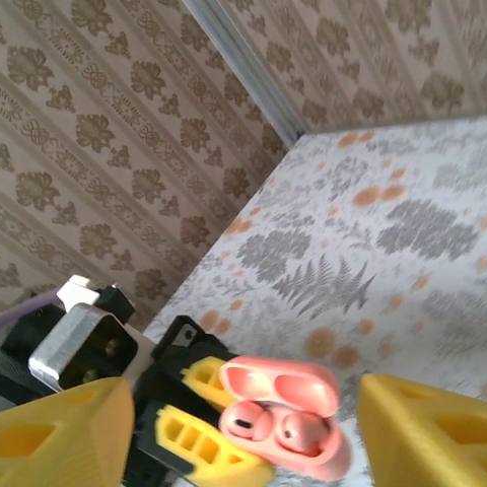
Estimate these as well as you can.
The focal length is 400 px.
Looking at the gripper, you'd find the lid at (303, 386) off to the right in this shot.
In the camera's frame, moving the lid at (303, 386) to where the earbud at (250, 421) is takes 2 centimeters left, 2 centimeters down and 1 centimeter forward.
